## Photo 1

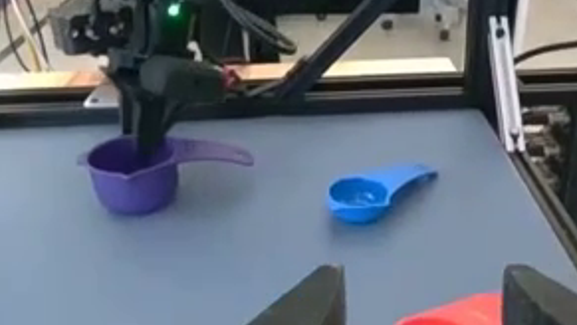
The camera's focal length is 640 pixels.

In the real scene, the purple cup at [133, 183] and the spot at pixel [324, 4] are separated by 24.2 inches, point to point.
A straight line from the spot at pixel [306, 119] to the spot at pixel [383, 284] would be 12.1 inches long.
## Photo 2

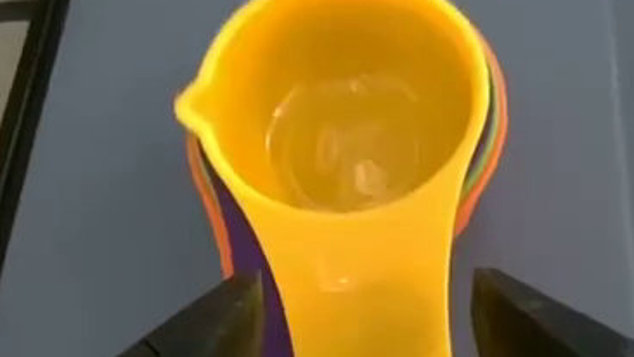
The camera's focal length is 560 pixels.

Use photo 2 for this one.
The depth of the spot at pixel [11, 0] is 10.7 inches.
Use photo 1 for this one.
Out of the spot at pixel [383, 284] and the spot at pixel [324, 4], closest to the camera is the spot at pixel [383, 284].
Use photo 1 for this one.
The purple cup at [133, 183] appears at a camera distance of 21.9 inches.
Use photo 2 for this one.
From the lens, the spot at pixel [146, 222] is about 8.2 inches away.
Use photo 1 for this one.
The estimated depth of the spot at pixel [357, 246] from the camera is 20.2 inches.
